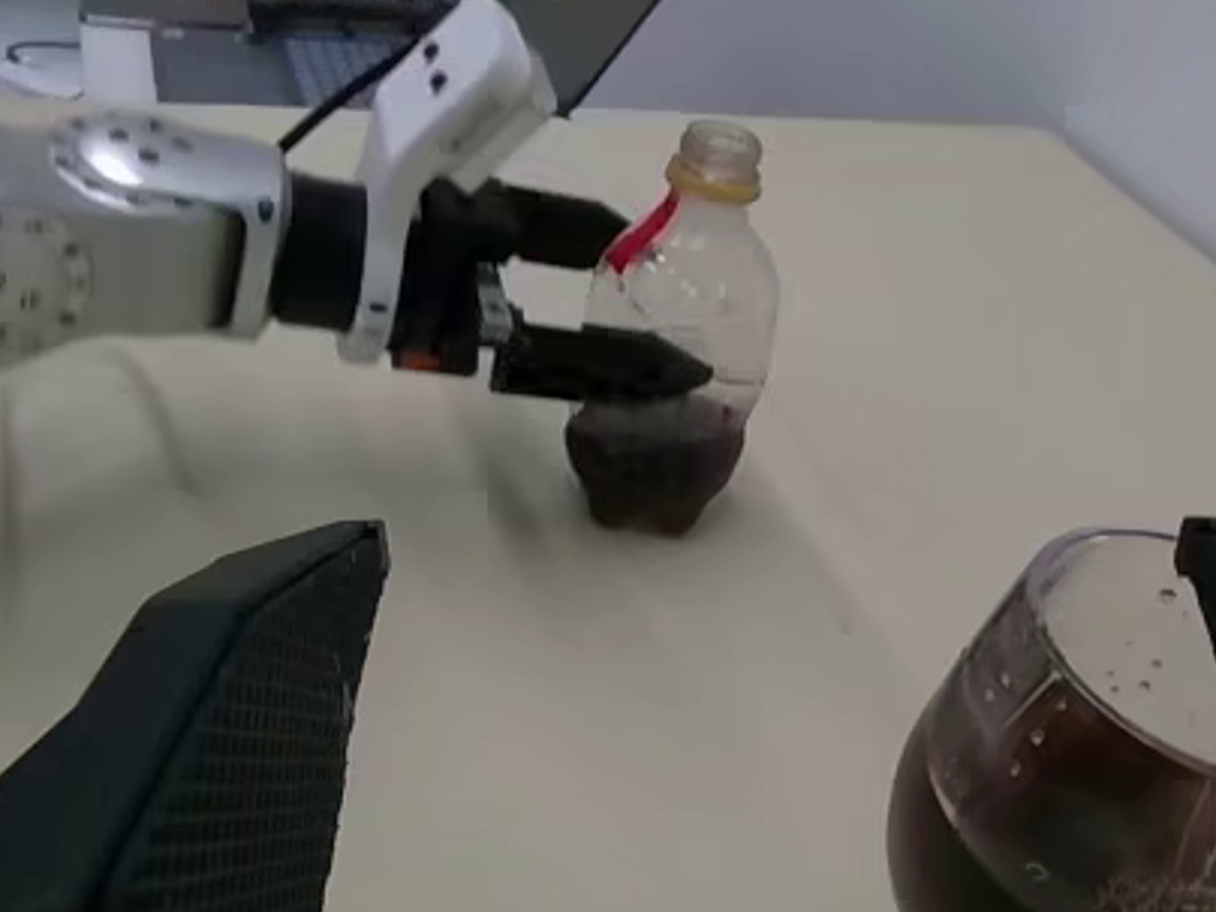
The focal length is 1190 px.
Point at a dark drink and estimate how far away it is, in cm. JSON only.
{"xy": [657, 459], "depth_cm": 41.9}
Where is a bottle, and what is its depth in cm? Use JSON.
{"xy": [690, 278], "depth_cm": 39.3}
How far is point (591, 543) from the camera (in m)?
0.426
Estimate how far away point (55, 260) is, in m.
0.313
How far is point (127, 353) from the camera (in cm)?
44.8
